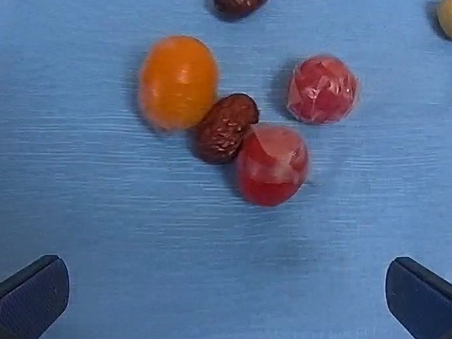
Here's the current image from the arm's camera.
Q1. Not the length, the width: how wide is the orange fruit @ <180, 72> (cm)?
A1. 3.3

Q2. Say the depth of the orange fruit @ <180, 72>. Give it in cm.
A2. 20.2

